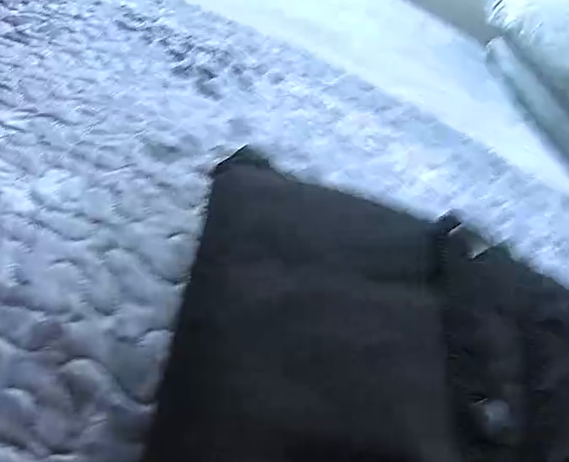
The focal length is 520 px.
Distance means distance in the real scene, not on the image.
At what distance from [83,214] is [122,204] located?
0.087 feet

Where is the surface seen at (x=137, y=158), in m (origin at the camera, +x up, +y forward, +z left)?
(0.046, 0.311, 0.088)

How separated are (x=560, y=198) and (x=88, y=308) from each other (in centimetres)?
84.7

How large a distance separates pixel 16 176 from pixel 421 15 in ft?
4.683

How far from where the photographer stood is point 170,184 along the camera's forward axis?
0.304 meters

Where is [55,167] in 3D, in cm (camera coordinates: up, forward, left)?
(3.9, 26.3, 12.1)

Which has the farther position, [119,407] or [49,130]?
[49,130]

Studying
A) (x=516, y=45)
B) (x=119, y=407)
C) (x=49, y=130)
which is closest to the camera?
(x=119, y=407)

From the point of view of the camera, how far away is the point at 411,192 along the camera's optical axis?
1.637ft

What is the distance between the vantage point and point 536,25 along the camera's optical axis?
114.5cm

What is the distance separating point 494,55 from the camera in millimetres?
1330

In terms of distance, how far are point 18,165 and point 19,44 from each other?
18.1 centimetres

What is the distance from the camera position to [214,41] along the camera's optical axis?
1.811 ft

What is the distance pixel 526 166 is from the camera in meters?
0.838

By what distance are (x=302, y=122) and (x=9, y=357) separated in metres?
0.373

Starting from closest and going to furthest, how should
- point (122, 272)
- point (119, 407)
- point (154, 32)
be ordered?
point (119, 407) < point (122, 272) < point (154, 32)

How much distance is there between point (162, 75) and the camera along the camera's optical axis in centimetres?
42.8

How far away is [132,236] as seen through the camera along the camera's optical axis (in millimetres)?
247

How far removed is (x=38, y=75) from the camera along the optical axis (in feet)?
1.125

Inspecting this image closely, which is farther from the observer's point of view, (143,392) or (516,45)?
(516,45)

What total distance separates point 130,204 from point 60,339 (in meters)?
0.102

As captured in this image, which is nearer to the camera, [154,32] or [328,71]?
[154,32]

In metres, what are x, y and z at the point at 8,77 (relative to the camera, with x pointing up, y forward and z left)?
(0.119, 0.326, 0.187)
